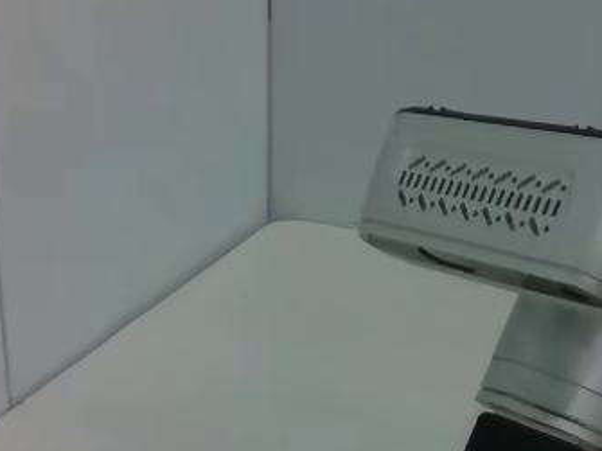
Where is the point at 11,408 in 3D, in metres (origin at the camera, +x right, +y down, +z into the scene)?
(-0.175, 0.112, 0.668)

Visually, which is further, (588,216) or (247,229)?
(247,229)

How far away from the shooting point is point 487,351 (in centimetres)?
75.9

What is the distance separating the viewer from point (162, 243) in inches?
32.23

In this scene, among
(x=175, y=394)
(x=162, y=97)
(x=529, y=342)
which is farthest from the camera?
(x=162, y=97)

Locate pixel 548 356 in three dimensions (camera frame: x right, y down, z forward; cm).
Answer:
(7.9, 4.2, 34.4)

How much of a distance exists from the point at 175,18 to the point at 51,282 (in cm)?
21.9

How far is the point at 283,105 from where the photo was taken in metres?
0.968

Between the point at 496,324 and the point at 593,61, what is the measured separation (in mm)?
226

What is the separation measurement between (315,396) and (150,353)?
0.409 feet

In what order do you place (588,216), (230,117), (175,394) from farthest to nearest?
(230,117)
(175,394)
(588,216)

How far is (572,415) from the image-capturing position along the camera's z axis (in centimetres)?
33.5

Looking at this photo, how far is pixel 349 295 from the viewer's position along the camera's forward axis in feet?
2.770

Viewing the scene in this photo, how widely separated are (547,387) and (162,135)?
0.501m

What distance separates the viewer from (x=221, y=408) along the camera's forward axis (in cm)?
67.2

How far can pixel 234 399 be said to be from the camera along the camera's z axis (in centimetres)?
68.5

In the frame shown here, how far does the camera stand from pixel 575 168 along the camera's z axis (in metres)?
0.310

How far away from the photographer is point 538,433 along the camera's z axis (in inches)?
13.32

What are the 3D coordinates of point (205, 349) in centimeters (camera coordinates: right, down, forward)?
(-6.5, 8.5, 75.0)

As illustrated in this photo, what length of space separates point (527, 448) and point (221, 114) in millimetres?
584

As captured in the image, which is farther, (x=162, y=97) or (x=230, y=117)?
(x=230, y=117)

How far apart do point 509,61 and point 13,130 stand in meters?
0.422
